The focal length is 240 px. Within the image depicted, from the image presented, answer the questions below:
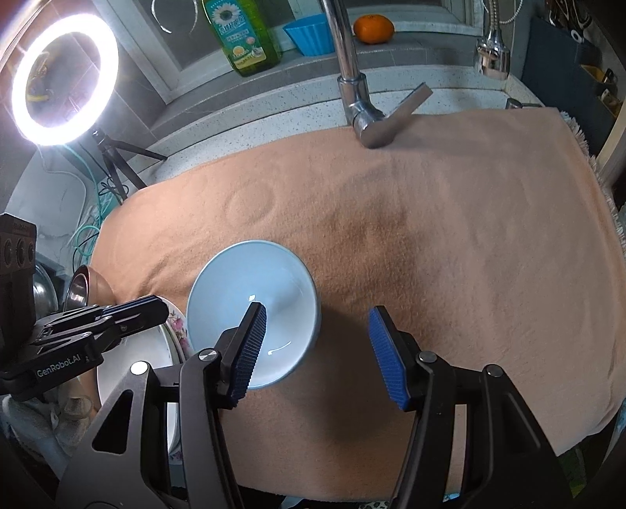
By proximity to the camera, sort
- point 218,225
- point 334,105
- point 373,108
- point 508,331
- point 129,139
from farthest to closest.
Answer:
point 129,139 → point 334,105 → point 218,225 → point 373,108 → point 508,331

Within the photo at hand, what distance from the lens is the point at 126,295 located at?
0.279 metres

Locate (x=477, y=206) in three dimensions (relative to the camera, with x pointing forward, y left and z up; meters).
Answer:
(0.197, -0.162, 0.040)

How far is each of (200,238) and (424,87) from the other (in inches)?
11.94

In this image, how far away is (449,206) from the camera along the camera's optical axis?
0.677 ft

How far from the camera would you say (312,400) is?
0.563 ft

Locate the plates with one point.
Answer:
(144, 352)

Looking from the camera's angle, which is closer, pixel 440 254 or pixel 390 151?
pixel 440 254

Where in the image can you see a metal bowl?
(84, 289)

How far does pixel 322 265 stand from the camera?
22.0 cm

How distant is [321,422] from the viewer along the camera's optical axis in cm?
16.2

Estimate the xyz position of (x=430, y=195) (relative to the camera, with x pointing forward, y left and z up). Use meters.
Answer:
(0.216, -0.115, 0.052)

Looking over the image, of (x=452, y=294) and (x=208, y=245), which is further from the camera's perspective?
(x=208, y=245)

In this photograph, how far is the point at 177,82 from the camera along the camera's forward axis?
41.4cm

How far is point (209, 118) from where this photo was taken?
1.320ft

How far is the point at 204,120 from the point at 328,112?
249 millimetres

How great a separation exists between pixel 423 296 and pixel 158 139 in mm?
600

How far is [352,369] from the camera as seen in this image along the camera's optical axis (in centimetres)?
17.6

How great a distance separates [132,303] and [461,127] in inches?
15.08
